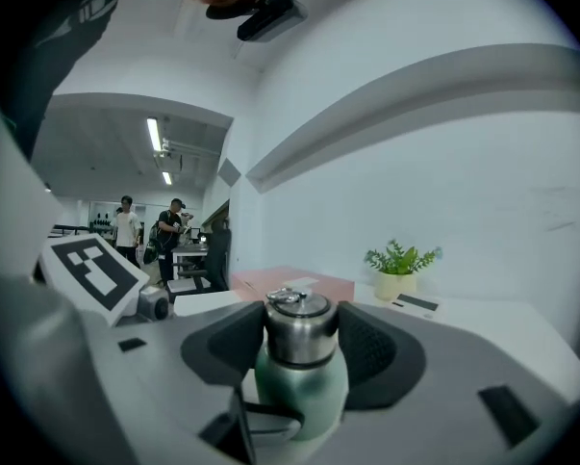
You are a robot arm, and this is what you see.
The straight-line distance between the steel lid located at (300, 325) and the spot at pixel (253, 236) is 121.6 cm.
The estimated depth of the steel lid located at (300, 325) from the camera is 6.4 cm.
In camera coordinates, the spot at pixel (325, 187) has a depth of 67.9 cm.
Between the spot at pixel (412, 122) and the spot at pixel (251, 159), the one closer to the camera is the spot at pixel (412, 122).
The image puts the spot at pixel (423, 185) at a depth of 34.1 cm.
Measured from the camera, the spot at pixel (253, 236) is 123.7 cm away.
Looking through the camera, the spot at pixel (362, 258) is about 52.0 cm away.
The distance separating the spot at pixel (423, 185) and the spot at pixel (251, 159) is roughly 117.3 cm.
